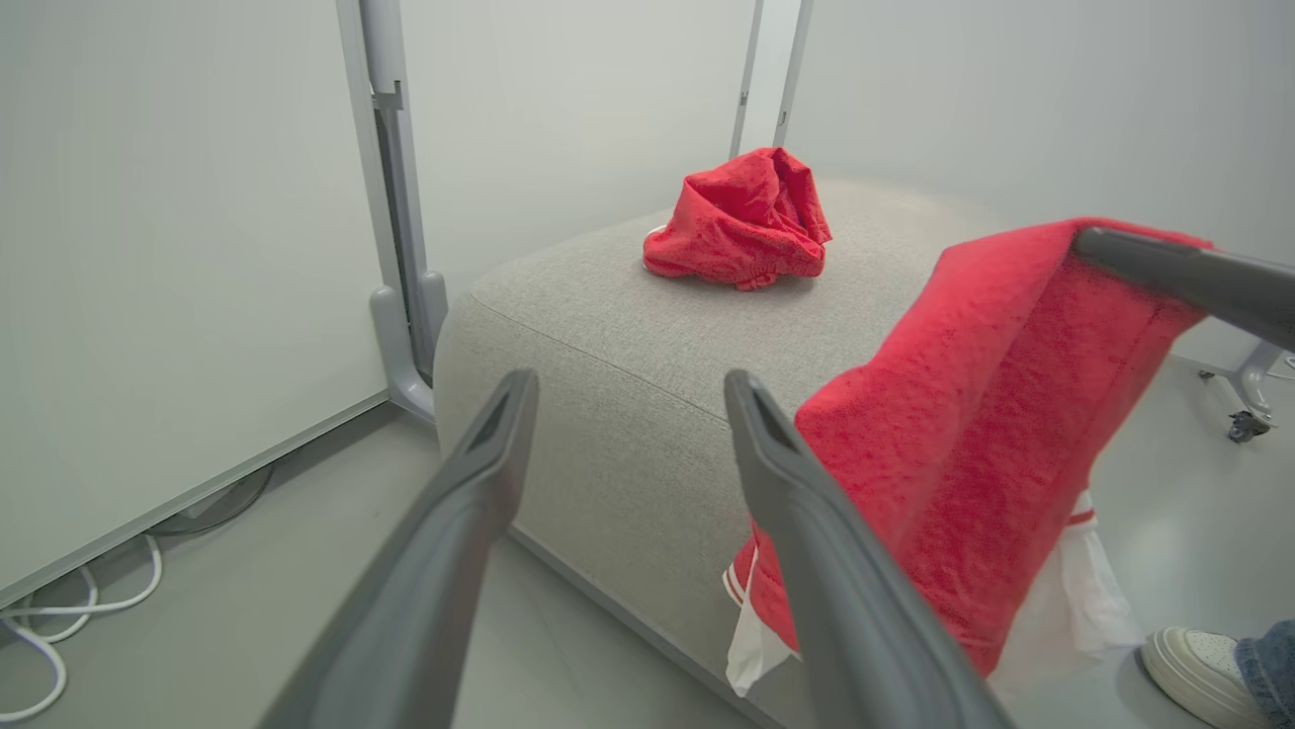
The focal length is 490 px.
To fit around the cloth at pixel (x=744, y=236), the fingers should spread 4.3 inches.
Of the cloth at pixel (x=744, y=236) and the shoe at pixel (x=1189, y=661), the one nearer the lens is the cloth.
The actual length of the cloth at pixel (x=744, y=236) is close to 6.4 inches.
